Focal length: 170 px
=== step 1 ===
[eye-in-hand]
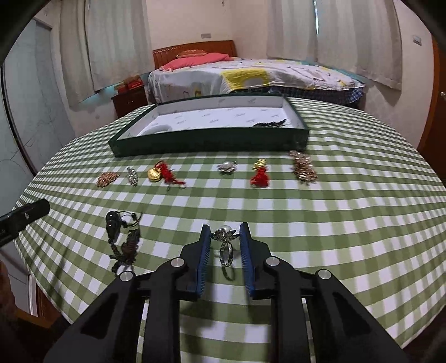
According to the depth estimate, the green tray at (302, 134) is 20.1 centimetres from the camera.
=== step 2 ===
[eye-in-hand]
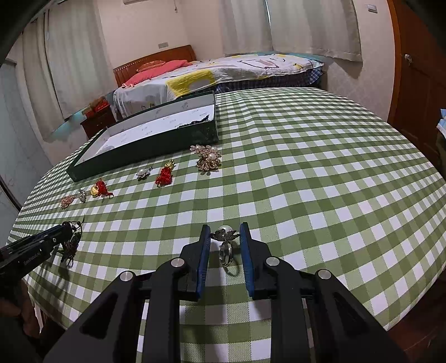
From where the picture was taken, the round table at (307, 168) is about 17.4 centimetres away.
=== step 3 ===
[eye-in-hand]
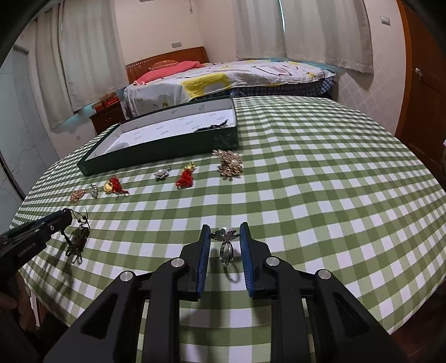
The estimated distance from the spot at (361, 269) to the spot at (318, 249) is 4.5 centimetres.
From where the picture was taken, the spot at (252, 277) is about 6.7 centimetres away.
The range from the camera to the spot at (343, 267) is 10.0 centimetres.
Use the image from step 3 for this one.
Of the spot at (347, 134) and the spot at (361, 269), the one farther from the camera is the spot at (347, 134).
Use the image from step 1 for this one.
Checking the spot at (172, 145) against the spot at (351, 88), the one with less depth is the spot at (172, 145).
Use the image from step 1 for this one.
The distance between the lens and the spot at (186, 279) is 6.8 centimetres.
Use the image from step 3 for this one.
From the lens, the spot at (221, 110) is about 39.4 centimetres away.
